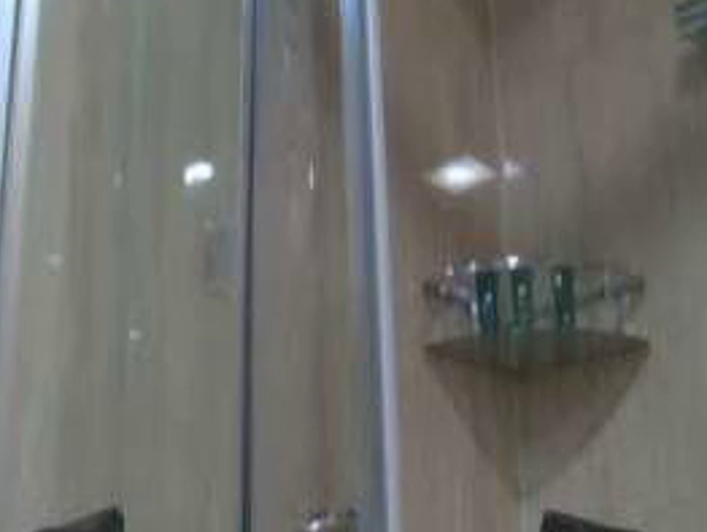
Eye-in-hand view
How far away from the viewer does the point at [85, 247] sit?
About 78.8 centimetres.
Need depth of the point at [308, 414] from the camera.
Looks like 43.3 centimetres.
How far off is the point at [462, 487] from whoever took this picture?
The depth is 110.3 centimetres.
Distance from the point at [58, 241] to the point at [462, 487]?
Looks like 56.5 centimetres.
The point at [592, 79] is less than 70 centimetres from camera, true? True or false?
false
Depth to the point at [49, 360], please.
Around 73.7 centimetres.
